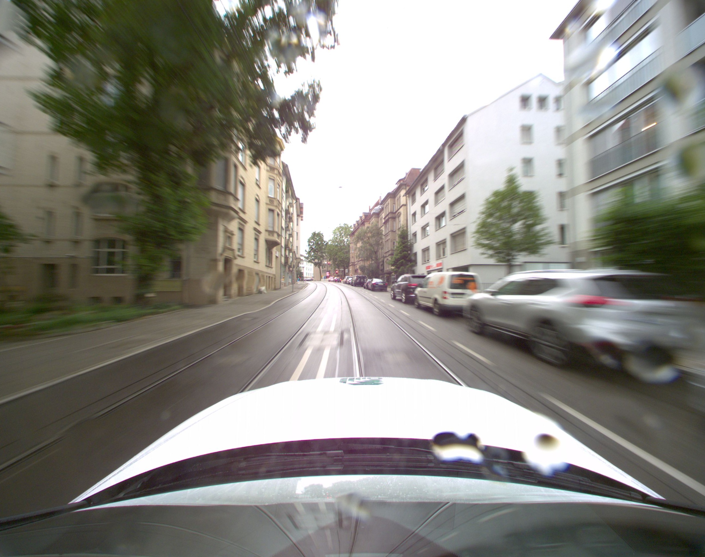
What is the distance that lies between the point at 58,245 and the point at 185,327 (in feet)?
48.2

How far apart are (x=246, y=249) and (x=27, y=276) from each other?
12347mm

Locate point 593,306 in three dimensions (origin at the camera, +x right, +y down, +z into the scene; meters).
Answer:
(3.70, 0.45, 4.14)

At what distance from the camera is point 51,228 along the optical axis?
16.2 m

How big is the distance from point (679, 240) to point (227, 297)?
69.0ft

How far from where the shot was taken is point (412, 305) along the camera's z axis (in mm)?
14932

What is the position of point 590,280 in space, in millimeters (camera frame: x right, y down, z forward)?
(3875, 53, 4384)

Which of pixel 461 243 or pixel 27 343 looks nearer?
pixel 27 343

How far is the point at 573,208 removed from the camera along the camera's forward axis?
1369 centimetres

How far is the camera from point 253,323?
9.75 meters

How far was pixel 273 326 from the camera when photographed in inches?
353

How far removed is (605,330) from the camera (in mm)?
3977

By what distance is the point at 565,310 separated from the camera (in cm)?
445

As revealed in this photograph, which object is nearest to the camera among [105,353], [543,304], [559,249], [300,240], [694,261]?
[543,304]

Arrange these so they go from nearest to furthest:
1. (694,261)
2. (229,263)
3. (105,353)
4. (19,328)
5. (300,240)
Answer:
(105,353)
(694,261)
(19,328)
(229,263)
(300,240)

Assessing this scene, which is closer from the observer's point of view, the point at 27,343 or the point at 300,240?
the point at 27,343

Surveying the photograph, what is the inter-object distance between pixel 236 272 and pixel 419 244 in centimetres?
2352

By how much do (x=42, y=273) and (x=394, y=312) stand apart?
2104 centimetres

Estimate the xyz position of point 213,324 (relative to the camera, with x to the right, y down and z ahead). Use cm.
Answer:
(-518, 168, 948)

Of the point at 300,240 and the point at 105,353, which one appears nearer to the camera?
the point at 105,353

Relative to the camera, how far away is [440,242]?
28.7 meters

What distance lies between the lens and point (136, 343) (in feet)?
21.9

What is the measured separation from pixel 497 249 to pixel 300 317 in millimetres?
10444
